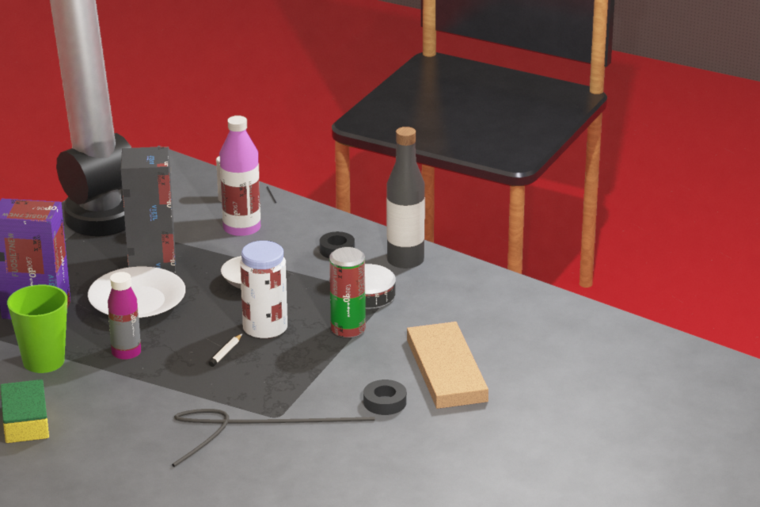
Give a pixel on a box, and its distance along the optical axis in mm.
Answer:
(447, 365), 3033 mm

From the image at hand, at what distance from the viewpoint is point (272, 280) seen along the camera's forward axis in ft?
10.114

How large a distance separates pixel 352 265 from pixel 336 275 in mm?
32

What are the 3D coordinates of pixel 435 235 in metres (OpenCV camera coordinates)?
(0.123, -0.040, 4.614)

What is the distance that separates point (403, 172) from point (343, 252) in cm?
21.0

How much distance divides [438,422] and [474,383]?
0.087 meters

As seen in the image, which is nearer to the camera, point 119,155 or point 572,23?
point 119,155

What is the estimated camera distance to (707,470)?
2849mm

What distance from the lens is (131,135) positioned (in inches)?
198.12

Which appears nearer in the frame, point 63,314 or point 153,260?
point 63,314

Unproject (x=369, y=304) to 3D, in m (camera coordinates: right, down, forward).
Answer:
(-0.017, 0.079, 3.200)

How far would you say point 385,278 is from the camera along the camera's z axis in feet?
10.566

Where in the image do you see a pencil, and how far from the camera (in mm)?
(224,351), 3093 mm

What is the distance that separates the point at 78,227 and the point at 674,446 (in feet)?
3.556

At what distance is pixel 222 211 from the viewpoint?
3404 millimetres

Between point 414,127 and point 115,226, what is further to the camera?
point 414,127

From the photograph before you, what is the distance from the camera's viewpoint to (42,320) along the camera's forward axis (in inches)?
118.19

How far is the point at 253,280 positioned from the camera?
3.081m

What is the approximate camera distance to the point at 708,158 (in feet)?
16.151
